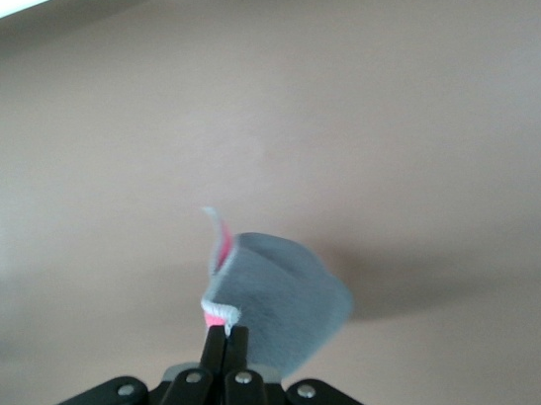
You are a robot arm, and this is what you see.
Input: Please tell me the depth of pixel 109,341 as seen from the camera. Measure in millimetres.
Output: Approximately 586 millimetres
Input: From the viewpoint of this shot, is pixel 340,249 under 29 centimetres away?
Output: No
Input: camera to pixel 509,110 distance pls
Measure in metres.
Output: Approximately 0.475 metres
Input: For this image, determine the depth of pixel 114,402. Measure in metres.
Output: Approximately 0.101 metres
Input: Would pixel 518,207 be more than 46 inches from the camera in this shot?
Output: No
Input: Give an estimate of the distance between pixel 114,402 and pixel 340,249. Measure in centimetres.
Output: Approximately 43.9 centimetres
